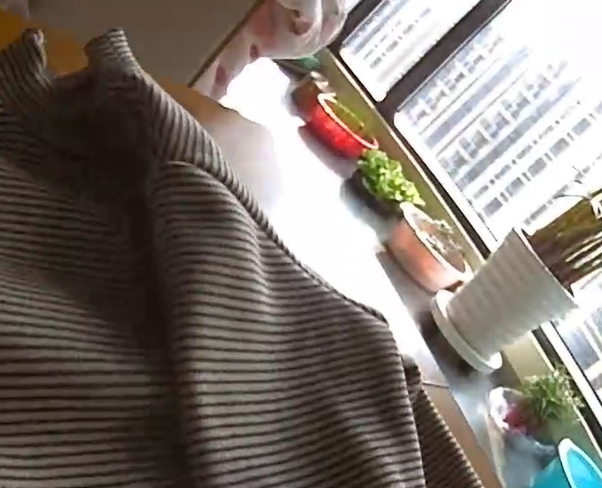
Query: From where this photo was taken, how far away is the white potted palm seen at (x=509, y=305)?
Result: 74.2 inches
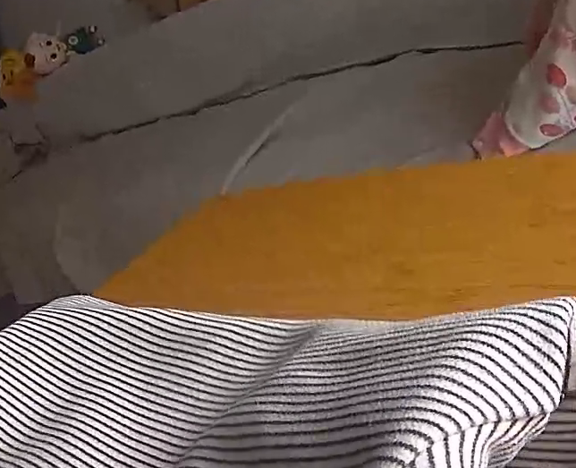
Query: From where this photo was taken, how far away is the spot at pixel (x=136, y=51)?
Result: 75.2 inches
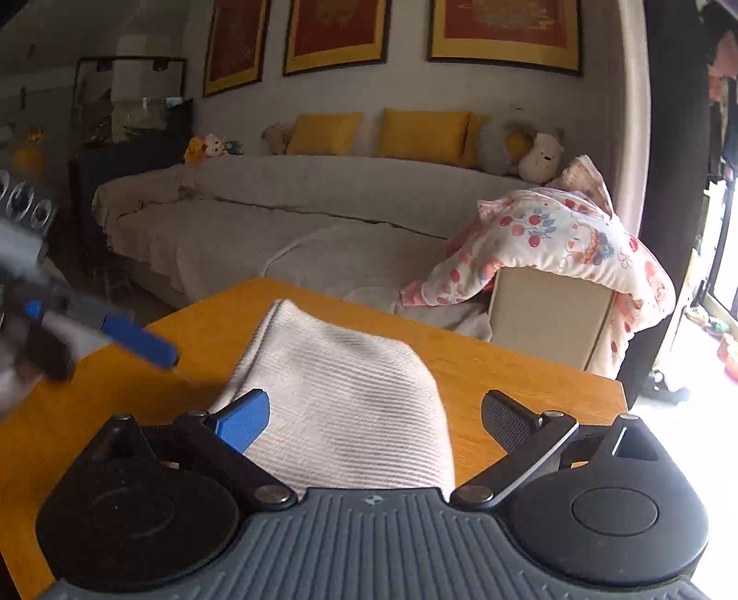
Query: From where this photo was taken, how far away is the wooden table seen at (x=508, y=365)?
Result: 15.4 inches
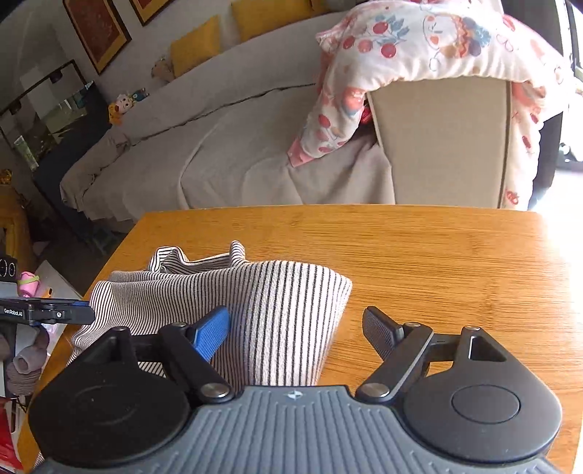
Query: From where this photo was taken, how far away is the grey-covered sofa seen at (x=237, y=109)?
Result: 36.5 inches
